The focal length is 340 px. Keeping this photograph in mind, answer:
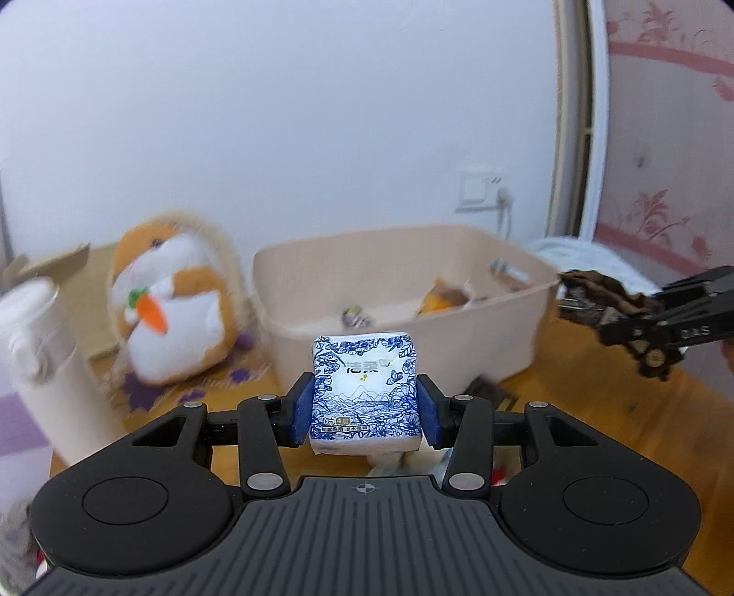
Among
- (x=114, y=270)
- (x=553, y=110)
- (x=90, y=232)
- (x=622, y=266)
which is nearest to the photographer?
(x=114, y=270)

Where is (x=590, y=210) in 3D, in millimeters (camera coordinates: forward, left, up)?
(765, -607, 248)

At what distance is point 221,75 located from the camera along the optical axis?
35.8cm

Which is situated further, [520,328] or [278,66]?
[278,66]

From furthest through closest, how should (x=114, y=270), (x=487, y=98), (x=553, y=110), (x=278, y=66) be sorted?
(x=553, y=110)
(x=487, y=98)
(x=278, y=66)
(x=114, y=270)

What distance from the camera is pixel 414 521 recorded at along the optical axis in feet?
0.167

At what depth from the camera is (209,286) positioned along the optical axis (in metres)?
0.320

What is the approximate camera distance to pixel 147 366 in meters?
0.289

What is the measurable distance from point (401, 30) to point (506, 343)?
1.730 feet

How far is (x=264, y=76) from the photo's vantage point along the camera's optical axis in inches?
15.29

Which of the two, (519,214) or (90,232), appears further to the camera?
(519,214)

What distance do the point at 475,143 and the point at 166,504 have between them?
734 mm

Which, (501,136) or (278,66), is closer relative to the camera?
(278,66)

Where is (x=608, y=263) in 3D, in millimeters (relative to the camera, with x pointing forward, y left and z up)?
(557, -480, 76)

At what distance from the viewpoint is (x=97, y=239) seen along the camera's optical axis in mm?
356

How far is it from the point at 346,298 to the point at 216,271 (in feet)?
0.560

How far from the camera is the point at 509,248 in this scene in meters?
0.394

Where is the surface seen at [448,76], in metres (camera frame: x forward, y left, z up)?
(0.532, -0.154, 0.423)

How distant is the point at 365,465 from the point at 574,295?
0.745ft

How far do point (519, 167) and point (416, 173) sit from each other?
325 millimetres

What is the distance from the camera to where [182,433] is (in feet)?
0.238

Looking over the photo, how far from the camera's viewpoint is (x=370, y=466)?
9.77 inches

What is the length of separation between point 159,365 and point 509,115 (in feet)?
2.626
